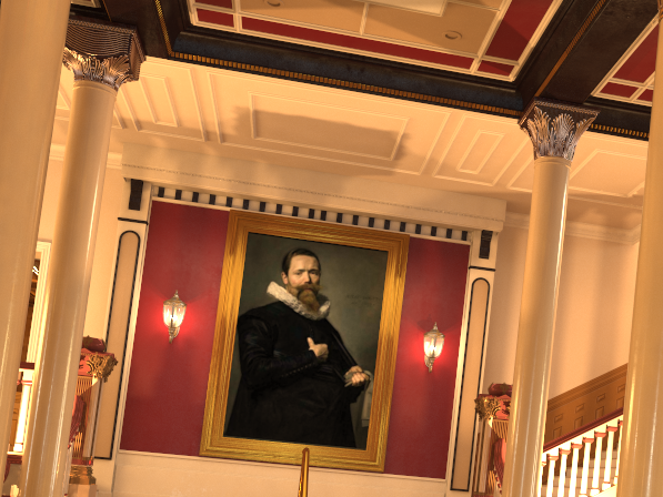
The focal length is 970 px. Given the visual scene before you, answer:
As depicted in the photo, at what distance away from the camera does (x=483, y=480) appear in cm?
992

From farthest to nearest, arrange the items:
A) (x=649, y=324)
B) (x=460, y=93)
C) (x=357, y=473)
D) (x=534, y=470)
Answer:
(x=357, y=473), (x=460, y=93), (x=534, y=470), (x=649, y=324)

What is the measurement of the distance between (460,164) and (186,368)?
4632mm

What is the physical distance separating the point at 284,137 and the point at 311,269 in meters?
2.10

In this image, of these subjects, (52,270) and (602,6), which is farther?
(52,270)

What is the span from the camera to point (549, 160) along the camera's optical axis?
371 inches

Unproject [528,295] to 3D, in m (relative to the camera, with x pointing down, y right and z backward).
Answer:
(0.43, 1.87, -9.16)

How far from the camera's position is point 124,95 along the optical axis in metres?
12.2

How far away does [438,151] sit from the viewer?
12.5 m

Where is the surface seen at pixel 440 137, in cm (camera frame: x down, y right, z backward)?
(-133, 130, -1197)

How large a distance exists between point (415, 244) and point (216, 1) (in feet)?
19.1

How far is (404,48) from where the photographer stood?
31.3ft

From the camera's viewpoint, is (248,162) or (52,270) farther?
(248,162)

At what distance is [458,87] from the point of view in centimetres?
994

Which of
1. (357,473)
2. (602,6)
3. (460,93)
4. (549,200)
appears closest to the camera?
(602,6)

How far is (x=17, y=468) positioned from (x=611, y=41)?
6138mm

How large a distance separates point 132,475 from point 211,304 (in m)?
2.55

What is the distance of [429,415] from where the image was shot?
1368 cm

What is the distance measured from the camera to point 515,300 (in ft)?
47.2

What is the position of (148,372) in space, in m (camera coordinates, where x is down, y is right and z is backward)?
(1.71, -2.46, -13.62)

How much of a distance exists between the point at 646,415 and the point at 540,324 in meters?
3.34

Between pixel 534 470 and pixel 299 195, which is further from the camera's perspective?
pixel 299 195

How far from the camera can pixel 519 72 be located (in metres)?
9.65
